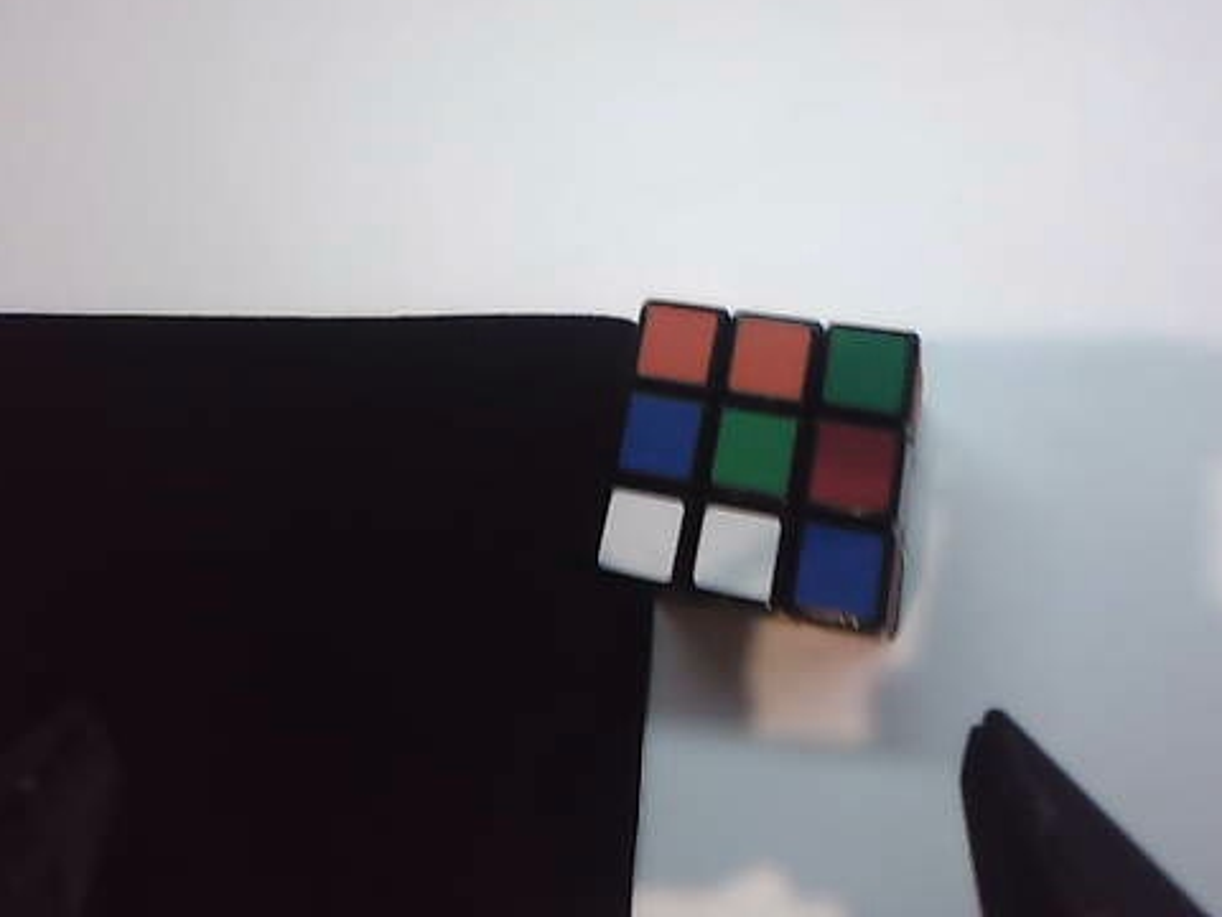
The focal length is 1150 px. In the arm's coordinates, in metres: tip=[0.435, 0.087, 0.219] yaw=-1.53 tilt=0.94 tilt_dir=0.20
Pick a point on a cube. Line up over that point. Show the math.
Cube: pixel (767, 462)
Spot straight below the gripper: (785, 764)
Offset right in the image ≈ 0.004 m
Offset up in the image ≈ 0.055 m
Image right, in the arm's axes = (cos(yaw), sin(yaw)) = (cos(-1.53), sin(-1.53)) = (0.041, -0.999)
Image up, in the arm's axes = (-sin(yaw), cos(yaw)) = (0.999, 0.041)
Move = offset right × image right + offset up × image up = 0.004 × (0.041, -0.999) + 0.055 × (0.999, 0.041) = (0.055, -0.002) m
Target = tip + move = (0.435, 0.087) + (0.055, -0.002) = (0.490, 0.085) m
Length of the move = √(0.055² + (-0.002)²) = 0.055 m
Lined up before moving (within 0.02 m)? 0.055 ≥ 0.02, so no
